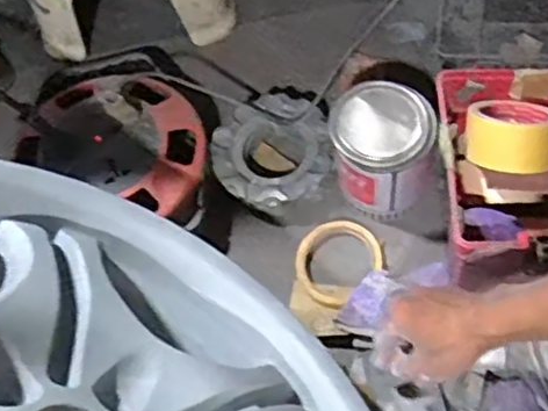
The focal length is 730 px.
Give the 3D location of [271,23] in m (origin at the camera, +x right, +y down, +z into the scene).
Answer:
(-0.002, -0.235, 0.937)

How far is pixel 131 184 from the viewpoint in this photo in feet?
2.511

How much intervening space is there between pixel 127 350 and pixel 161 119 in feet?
1.062

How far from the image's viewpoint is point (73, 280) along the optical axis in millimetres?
563

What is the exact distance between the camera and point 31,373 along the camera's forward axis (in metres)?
0.491

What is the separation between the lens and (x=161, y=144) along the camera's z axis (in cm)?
78.6

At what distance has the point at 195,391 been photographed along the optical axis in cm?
53.7

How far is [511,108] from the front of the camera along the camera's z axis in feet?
2.380

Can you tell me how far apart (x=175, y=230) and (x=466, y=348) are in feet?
0.850

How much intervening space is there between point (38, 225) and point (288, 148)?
1.077 ft

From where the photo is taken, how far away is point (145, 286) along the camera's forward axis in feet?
2.099

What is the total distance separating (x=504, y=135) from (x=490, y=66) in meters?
0.082

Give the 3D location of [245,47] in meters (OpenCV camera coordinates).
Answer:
(-0.034, -0.201, 0.924)

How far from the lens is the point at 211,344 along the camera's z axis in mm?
637

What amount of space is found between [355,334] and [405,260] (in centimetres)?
10.7

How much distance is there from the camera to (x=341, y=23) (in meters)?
0.923

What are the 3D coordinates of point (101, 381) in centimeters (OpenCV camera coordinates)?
(-11.1, 11.5, 52.0)

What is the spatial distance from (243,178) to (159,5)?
26.5cm
